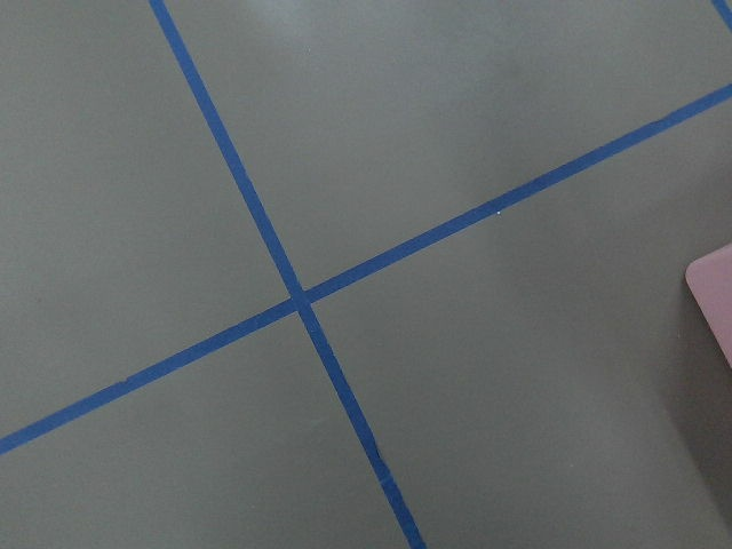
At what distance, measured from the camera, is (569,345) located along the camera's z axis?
38.4 centimetres

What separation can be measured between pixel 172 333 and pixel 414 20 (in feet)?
0.986

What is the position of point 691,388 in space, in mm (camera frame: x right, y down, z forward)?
(235, 81, 382)

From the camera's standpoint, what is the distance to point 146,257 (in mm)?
385

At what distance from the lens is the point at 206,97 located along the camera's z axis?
15.82 inches

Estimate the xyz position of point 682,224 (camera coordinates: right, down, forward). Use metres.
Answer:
(0.237, -0.039, 0.398)

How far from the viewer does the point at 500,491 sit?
1.215 ft

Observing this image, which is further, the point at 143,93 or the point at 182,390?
the point at 143,93

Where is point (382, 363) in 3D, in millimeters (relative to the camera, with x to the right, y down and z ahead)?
(12, 62, 380)

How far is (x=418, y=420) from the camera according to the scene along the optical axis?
1.231 ft

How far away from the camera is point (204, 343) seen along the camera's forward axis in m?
0.378

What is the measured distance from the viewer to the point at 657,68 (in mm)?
414

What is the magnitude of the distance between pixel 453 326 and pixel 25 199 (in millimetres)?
326

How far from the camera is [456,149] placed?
15.81 inches

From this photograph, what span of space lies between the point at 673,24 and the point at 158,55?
1.324 ft

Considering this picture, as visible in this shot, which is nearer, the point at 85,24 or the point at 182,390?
the point at 182,390

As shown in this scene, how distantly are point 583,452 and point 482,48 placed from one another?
31.0 cm

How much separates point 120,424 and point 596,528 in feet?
1.113

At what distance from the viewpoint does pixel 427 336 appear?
383 mm

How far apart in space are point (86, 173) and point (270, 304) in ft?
0.553

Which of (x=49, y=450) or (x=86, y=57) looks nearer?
(x=49, y=450)
